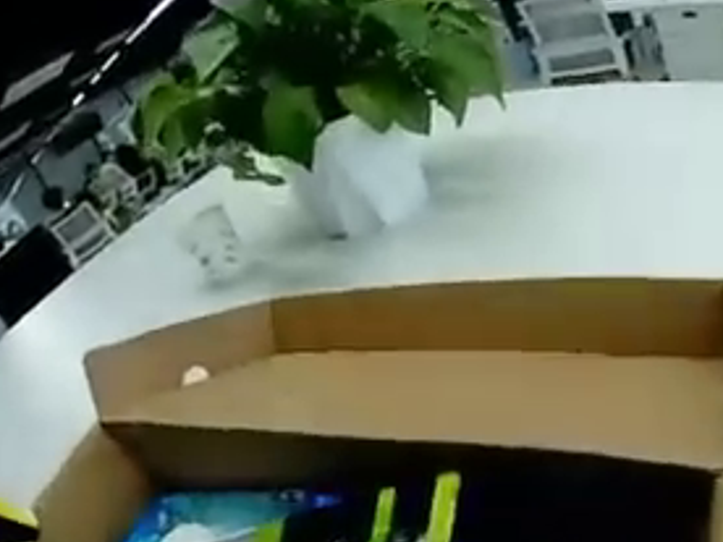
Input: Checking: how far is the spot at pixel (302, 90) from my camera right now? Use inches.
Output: Depth: 17.9 inches.
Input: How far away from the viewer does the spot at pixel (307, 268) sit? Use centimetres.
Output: Roughly 58.3 centimetres.
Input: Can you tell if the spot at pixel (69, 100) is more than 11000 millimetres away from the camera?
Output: no
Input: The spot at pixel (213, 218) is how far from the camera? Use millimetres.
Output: 655 millimetres.
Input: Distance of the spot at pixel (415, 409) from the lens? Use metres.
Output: It's about 0.199 metres away.
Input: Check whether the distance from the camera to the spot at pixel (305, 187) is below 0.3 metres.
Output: no
